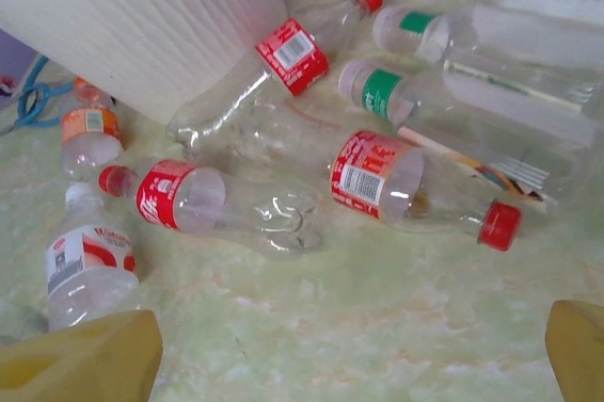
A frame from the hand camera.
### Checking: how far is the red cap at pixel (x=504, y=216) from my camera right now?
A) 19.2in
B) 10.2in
B) 10.2in

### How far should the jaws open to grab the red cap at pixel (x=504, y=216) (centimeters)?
2.0cm

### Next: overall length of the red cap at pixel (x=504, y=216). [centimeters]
2.8cm

